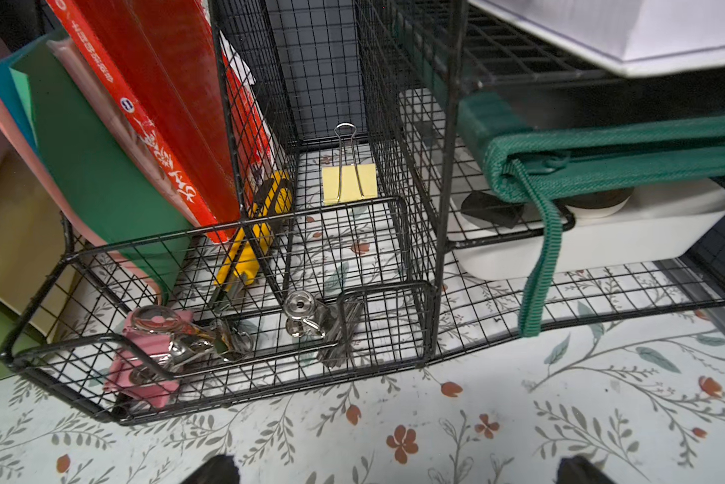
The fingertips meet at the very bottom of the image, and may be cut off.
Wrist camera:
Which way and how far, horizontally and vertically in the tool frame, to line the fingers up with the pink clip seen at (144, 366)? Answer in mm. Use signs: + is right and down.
[-139, 31]
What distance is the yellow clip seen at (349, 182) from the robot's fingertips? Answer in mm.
263
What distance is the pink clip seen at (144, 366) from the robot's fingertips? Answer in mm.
162
